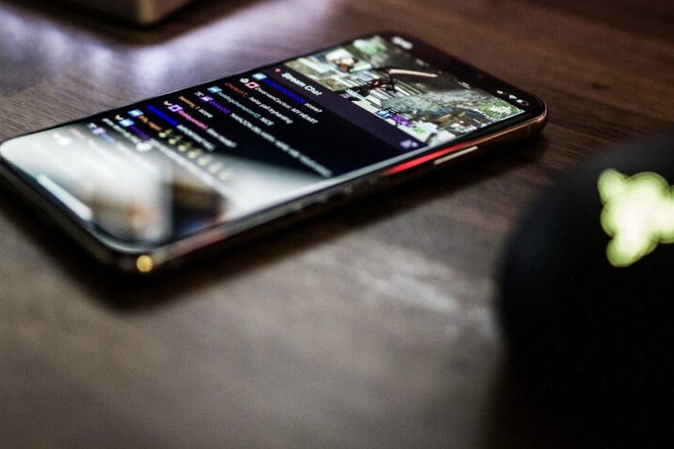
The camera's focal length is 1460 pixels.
Which of the smartphone and the green glowing logo is the camera farther from?
the smartphone
camera to the point at 359,325 distance pls
It's 14.5 inches away.
Which is farther away in this picture, the point at 512,158 or the point at 149,304?
The point at 512,158, by depth.
What's the distance to the point at 408,217 from the camera position?
It's 16.1 inches away.
